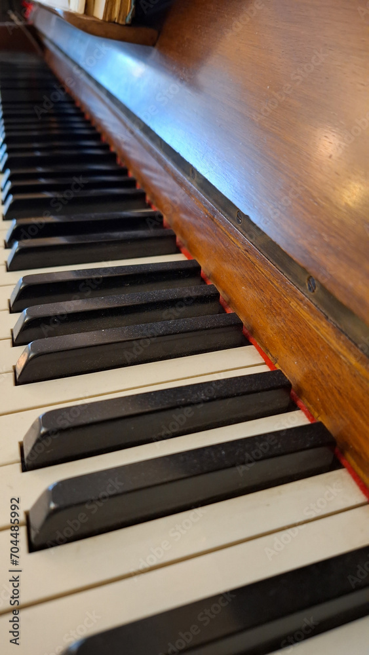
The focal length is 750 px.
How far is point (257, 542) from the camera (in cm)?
20.4
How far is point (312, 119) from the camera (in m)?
0.231
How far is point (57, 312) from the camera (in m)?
0.267
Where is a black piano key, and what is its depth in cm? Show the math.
Position in the image: (178, 483)
Endpoints: (29, 520), (333, 441)
Apparent size = sqrt((333 - 29)^2 + (520 - 441)^2) = 314 px
Real size ≈ 8.8 cm
Distance = focal length * real size / apparent size = 750 * 8.8 / 314 = 21.0 cm
